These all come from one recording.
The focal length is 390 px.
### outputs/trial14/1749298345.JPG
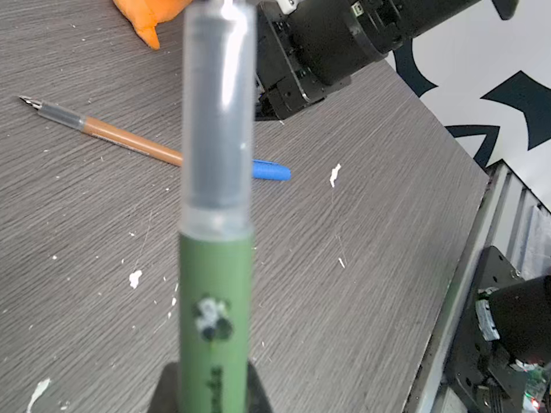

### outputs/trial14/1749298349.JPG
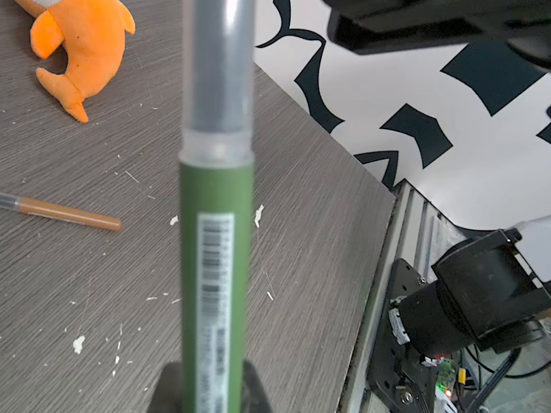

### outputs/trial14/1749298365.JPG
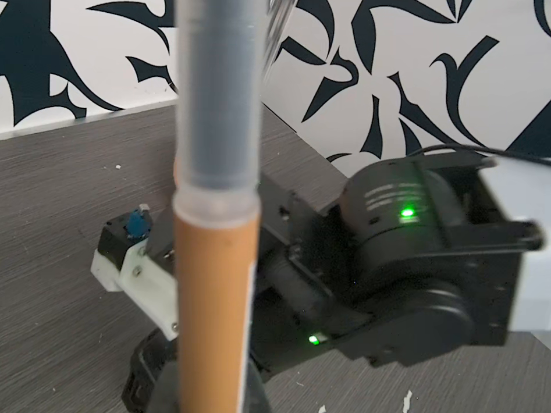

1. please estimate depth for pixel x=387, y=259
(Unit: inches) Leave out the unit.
7.1
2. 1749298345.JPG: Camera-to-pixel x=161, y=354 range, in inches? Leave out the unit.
9.0
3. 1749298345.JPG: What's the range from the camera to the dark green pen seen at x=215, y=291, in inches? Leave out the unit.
2.3
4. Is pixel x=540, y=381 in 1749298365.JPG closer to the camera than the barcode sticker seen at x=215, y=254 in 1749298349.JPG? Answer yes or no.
No.
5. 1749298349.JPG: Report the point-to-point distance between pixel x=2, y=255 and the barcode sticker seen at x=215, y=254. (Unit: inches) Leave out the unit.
10.3
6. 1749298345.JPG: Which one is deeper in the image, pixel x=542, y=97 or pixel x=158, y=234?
pixel x=542, y=97
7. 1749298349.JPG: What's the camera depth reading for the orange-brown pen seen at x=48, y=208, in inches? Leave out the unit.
10.9
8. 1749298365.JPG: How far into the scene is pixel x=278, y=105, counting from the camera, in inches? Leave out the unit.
35.7
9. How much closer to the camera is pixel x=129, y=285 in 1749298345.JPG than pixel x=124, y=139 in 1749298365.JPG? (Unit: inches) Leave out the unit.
14.2
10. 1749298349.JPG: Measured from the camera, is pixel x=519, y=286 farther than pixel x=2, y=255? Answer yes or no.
Yes.
